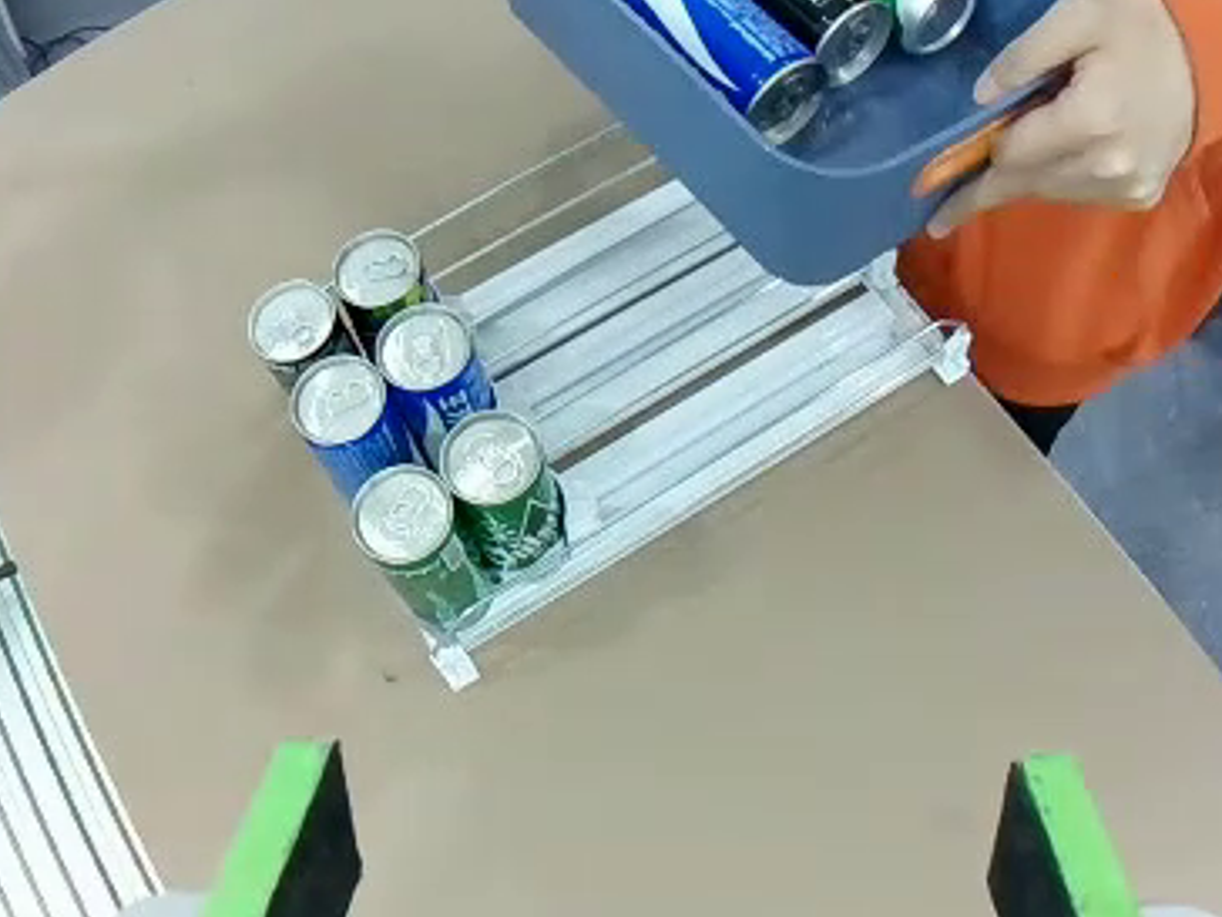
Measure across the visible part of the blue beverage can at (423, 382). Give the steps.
Actual size ≈ 4.7 cm
Opposite edges: (394, 395), (477, 360)
Apparent size = √((477 − 394)² + (395 − 360)²) = 90 px
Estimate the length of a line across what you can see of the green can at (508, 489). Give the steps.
Actual size ≈ 4.9 cm
Opposite edges: (462, 511), (550, 470)
Apparent size = √((550 − 462)² + (511 − 470)²) = 97 px
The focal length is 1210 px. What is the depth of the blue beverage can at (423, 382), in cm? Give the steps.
Depth = focal length × actual size ÷ apparent size = 1210 × 4.7 ÷ 90 = 63.2 cm
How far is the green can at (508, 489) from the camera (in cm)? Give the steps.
Depth = focal length × actual size ÷ apparent size = 1210 × 4.9 ÷ 97 = 61.1 cm
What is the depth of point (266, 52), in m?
0.909
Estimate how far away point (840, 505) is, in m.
0.730
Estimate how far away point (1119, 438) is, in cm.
172.5
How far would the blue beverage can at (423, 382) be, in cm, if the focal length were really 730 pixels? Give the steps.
Depth = focal length × actual size ÷ apparent size = 730 × 4.7 ÷ 90 = 38.1 cm
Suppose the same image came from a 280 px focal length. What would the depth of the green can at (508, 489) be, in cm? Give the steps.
Depth = focal length × actual size ÷ apparent size = 280 × 4.9 ÷ 97 = 14.1 cm
